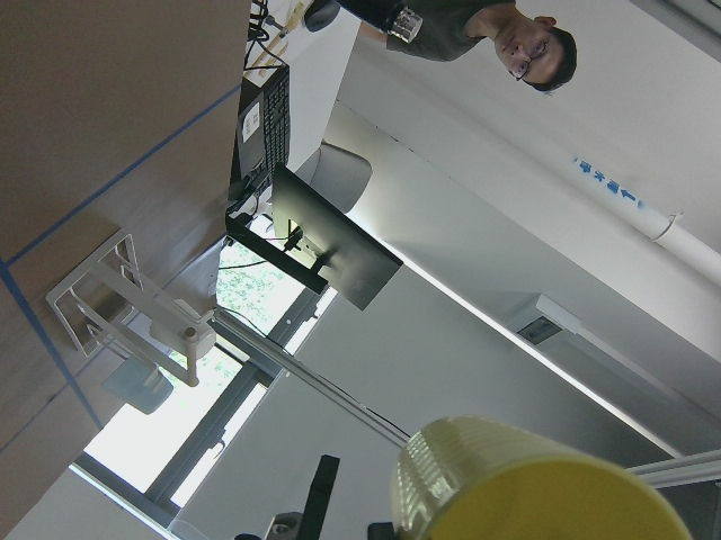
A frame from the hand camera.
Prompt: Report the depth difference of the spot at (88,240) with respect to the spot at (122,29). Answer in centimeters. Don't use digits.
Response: seventeen centimetres

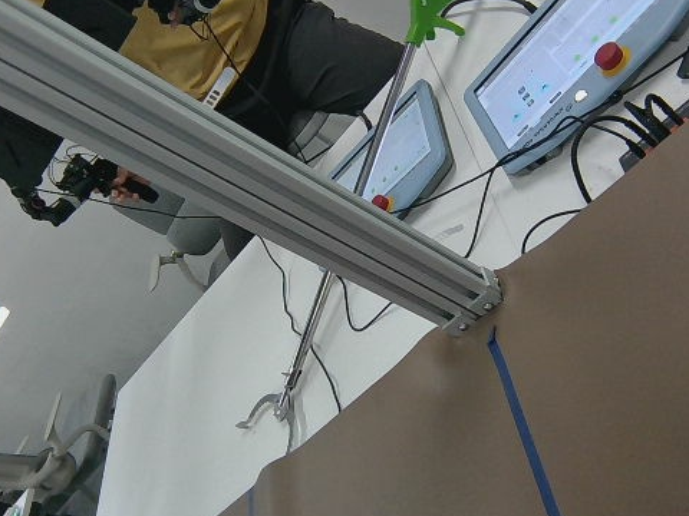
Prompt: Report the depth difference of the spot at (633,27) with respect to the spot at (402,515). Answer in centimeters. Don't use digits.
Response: thirteen centimetres

